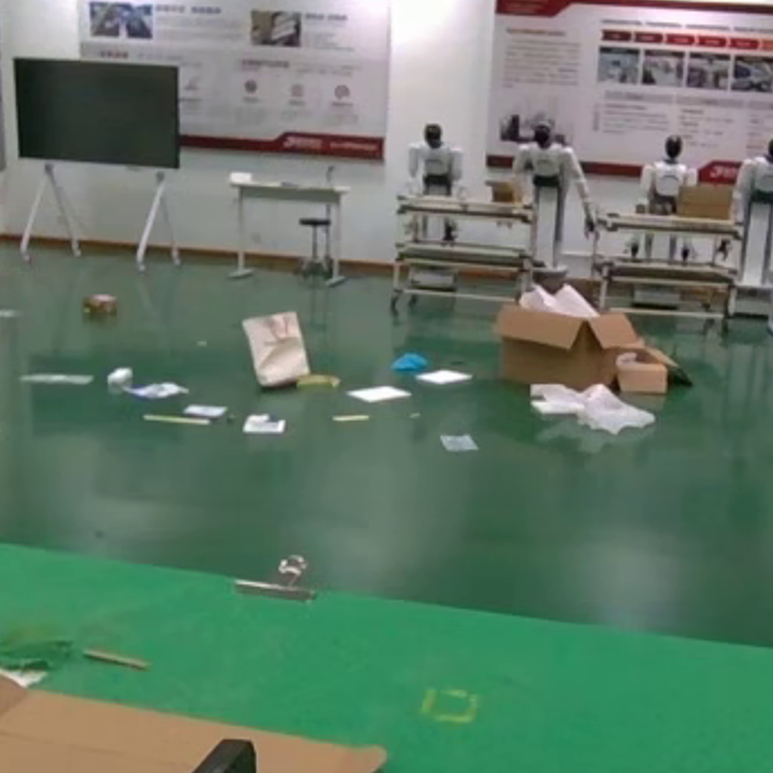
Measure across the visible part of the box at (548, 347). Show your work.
Actual span: about 60.6 cm
Edge pixels: (503, 345), (617, 352)
Span in the image = sqrt((617 - 503)^2 + (352 - 345)^2) = 114 px
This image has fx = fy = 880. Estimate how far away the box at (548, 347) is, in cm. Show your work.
Depth = focal length * actual span / span in the image = 880 * 60.6 / 114 = 467.8 cm
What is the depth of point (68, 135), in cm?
706.8
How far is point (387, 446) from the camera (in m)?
3.584
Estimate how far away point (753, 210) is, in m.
6.234
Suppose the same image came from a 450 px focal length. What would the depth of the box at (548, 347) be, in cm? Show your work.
Depth = focal length * actual span / span in the image = 450 * 60.6 / 114 = 239.2 cm
